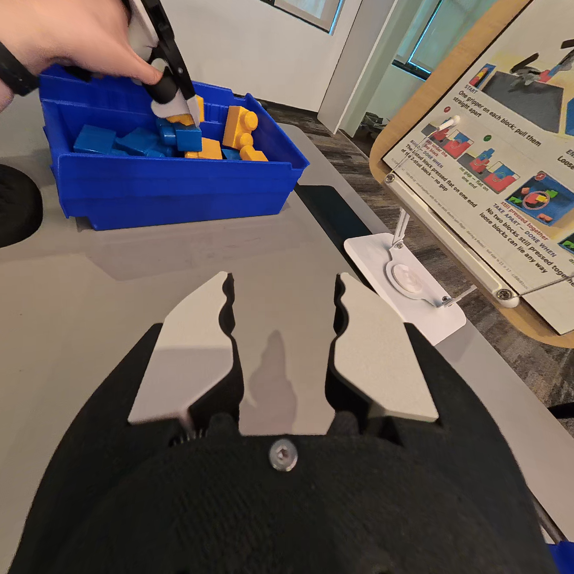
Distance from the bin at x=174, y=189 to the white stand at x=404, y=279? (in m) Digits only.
0.38
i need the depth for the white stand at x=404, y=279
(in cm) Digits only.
42
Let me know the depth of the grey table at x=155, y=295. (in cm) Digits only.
27
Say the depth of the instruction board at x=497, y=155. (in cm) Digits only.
26
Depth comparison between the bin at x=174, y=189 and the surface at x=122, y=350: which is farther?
bin at x=174, y=189
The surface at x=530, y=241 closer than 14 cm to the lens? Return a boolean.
False
